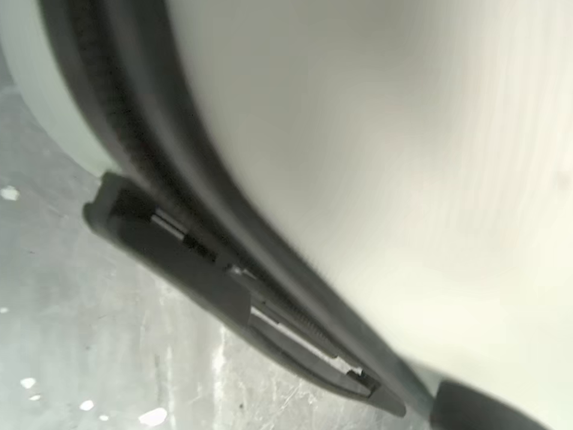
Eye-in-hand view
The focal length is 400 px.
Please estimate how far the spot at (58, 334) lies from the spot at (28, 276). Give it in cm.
2.7

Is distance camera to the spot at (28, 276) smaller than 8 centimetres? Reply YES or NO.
NO

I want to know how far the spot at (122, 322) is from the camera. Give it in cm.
19.4

